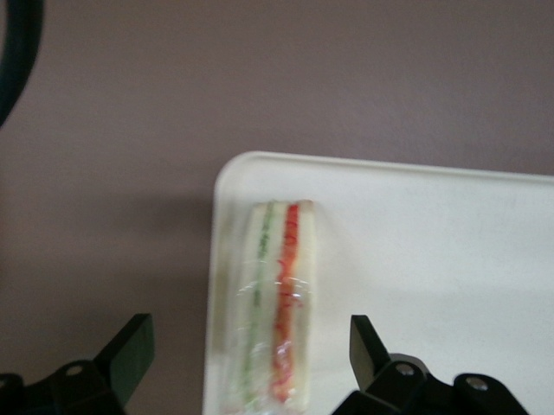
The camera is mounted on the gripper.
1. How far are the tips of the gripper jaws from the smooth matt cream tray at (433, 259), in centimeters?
17.6
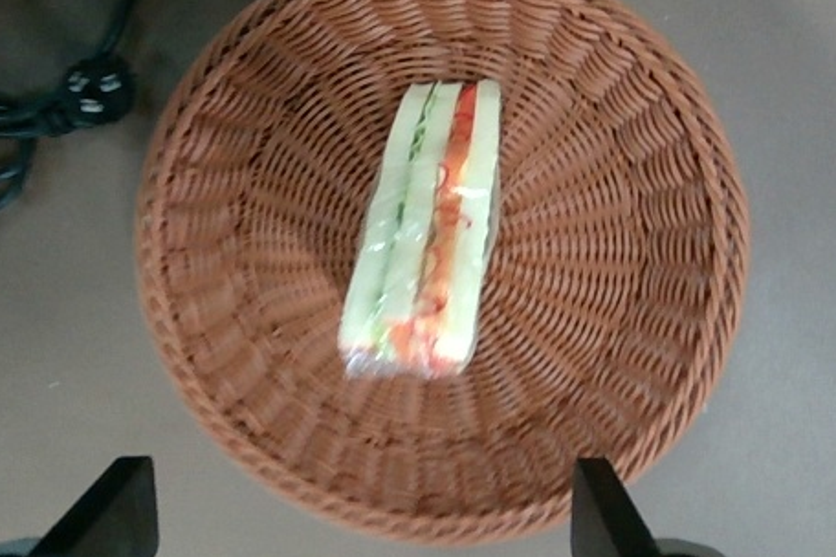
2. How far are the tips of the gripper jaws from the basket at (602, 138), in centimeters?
24.9
